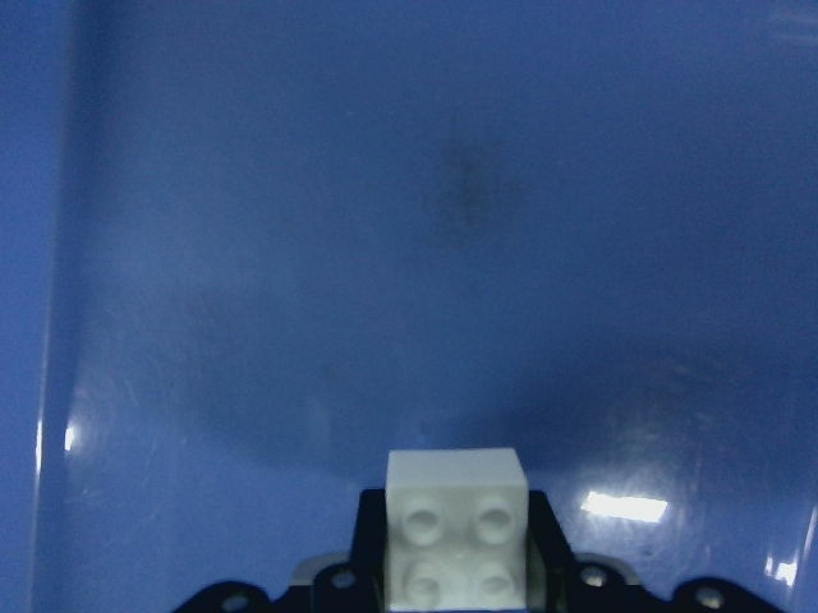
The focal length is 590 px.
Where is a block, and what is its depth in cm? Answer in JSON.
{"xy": [455, 501], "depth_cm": 13.6}
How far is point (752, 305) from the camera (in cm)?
15.3
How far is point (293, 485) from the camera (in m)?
0.160
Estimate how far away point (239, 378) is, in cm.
15.8
